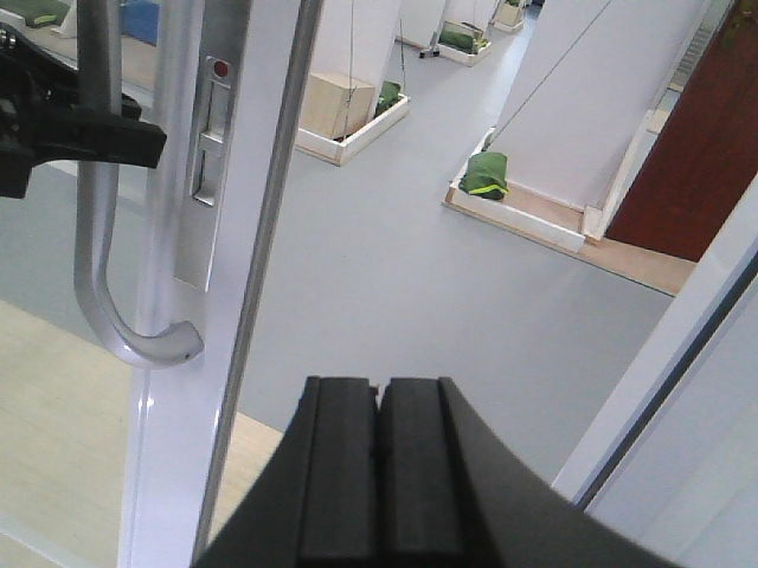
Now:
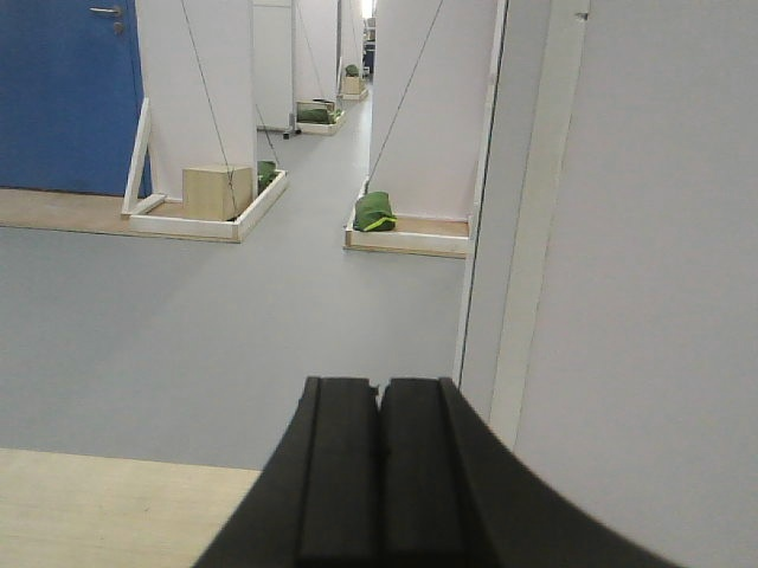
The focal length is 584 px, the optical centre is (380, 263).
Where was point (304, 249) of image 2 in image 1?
[402, 192]
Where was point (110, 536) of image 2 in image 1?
[119, 458]
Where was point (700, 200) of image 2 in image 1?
out of view
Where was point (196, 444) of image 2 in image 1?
hidden
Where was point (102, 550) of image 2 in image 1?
[107, 471]
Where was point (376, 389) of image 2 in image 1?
on the gripper
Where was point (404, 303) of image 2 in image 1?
[485, 289]
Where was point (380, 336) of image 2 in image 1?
[449, 320]
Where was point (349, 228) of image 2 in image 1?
[454, 186]
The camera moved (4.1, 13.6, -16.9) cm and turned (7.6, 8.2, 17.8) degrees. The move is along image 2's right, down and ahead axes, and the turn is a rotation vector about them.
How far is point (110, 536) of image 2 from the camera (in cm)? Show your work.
In image 1: (119, 458)
Lens distortion: small
Corrected for the turn = (119, 458) rotated by (-7.6, -8.2, -17.8) degrees = (88, 663)
Parallax in y = 663 - 536 = 127 px
Pixels from centre = 663 - 263 = 400 px
Depth = (focal length * move down - pixels from centre * move ahead) / parallax = (584 * 13.6 - 400 * (-16.9)) / 127 = (7942.4 - (-6760)) / 127 = 14702.4 / 127 = 115.8 cm
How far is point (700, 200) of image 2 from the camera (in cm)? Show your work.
In image 1: out of view, so can't triangulate
Estimated depth ~ 47.3 cm
